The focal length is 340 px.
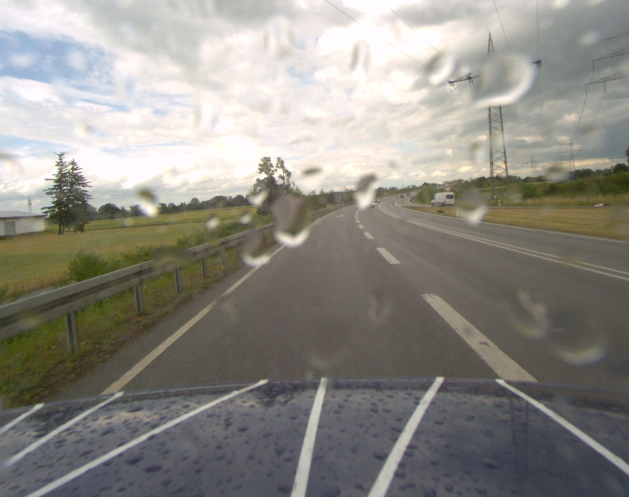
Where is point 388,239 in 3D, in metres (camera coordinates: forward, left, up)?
(15.04, -3.27, 0.45)

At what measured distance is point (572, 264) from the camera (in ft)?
27.1

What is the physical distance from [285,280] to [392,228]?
13.8 m

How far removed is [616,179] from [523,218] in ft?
110

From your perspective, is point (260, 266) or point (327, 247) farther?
point (327, 247)

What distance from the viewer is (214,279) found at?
8.48 m

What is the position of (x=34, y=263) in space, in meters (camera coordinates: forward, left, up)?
(29.33, 23.11, -1.09)

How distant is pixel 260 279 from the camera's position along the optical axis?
795 centimetres

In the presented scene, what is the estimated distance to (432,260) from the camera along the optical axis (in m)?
9.55

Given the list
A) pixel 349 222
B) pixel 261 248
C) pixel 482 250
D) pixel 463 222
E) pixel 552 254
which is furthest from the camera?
pixel 349 222

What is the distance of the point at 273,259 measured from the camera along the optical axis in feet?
35.2

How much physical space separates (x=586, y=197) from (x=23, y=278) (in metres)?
59.7

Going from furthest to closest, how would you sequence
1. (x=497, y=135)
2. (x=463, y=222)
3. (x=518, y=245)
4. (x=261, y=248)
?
(x=497, y=135) → (x=463, y=222) → (x=261, y=248) → (x=518, y=245)

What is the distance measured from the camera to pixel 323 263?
9512 millimetres

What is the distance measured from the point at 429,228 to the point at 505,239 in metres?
5.78

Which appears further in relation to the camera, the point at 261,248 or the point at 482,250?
the point at 261,248

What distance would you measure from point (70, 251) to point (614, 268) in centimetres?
4338

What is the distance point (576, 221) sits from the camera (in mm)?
20488

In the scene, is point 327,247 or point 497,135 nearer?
point 327,247

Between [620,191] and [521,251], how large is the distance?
4666cm

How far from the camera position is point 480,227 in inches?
765

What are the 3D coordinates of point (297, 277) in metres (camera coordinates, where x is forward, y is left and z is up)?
(8.07, 0.37, -0.63)

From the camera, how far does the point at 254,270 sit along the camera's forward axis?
9142mm
